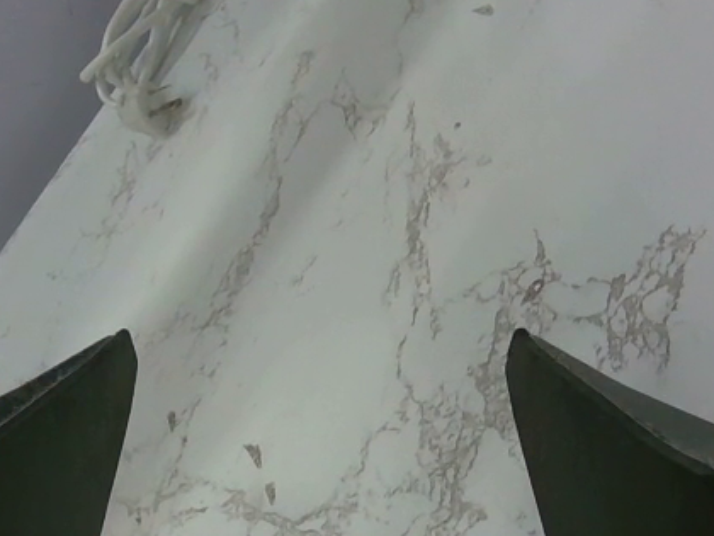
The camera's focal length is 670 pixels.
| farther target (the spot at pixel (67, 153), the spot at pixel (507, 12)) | spot at pixel (67, 153) |
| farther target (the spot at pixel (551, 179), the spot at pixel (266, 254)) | spot at pixel (266, 254) |
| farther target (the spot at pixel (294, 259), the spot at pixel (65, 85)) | spot at pixel (65, 85) |
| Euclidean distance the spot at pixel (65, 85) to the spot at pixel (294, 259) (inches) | 14 |
